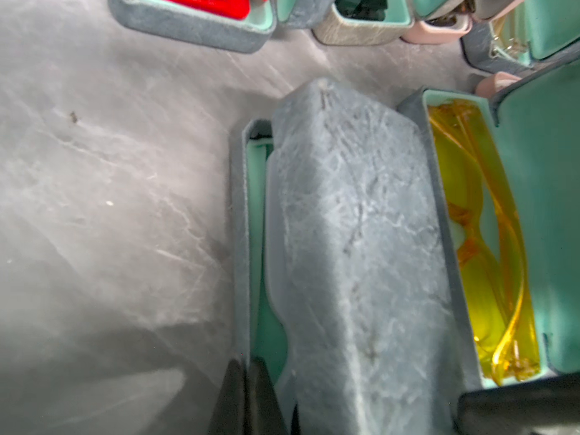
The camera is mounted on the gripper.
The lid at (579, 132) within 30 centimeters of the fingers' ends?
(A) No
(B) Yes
(B)
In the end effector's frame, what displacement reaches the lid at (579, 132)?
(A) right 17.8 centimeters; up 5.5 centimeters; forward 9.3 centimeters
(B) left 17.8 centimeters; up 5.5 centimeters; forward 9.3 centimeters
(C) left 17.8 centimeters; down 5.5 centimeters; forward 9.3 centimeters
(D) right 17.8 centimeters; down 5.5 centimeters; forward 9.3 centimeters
(A)
